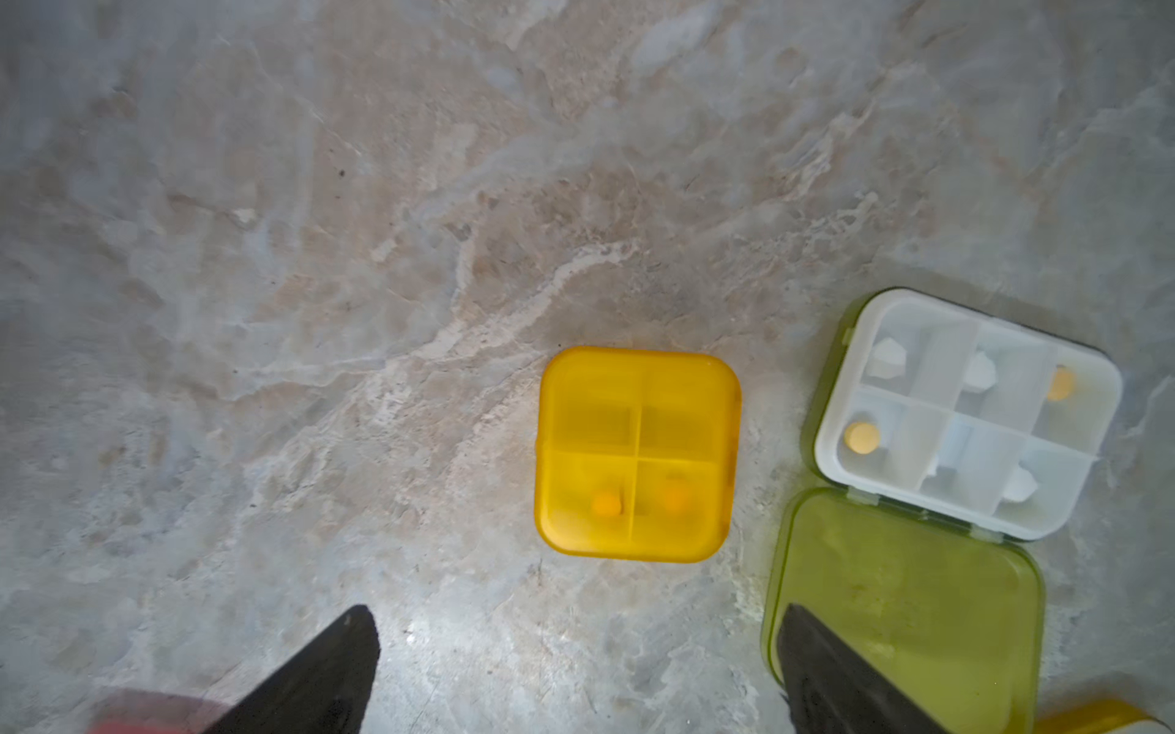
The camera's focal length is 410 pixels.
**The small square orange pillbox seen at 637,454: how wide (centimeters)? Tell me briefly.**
Approximately 7.4 cm.

